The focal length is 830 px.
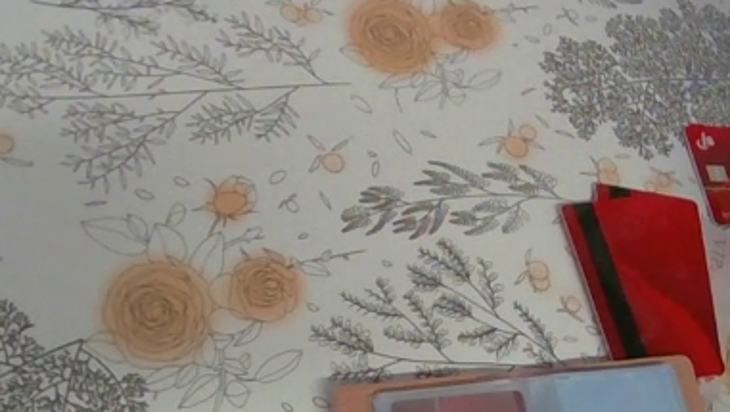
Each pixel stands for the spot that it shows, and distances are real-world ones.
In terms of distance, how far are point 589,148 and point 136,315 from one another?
22.3 centimetres

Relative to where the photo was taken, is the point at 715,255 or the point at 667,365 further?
the point at 715,255

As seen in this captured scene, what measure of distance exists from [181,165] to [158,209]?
0.022m

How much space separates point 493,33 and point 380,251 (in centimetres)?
13.7

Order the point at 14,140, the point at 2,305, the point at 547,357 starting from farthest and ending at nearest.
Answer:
the point at 547,357 > the point at 14,140 > the point at 2,305

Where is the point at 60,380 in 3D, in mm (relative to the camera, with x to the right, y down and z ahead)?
(-106, 60, 281)

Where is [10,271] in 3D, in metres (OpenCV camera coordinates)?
(-0.128, 0.023, 0.291)

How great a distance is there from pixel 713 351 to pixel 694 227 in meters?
0.059

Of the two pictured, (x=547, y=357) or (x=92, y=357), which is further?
(x=547, y=357)

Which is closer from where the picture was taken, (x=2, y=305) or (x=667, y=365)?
(x=2, y=305)

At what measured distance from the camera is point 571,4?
43.6 cm

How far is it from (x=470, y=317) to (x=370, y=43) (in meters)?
0.135

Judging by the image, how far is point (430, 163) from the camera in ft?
1.202

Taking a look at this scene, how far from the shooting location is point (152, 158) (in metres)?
0.328

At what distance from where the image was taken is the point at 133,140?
0.329 meters

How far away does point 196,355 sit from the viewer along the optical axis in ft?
0.980

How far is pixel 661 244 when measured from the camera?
38.0 centimetres

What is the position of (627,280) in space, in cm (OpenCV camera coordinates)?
(11.4, 3.3, 36.6)

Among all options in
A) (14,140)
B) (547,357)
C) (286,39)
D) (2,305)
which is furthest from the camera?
(286,39)

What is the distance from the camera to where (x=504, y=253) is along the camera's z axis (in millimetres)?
357

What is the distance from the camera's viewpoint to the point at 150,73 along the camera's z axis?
344 mm

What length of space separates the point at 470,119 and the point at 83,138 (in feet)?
0.559

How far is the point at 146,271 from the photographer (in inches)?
12.08
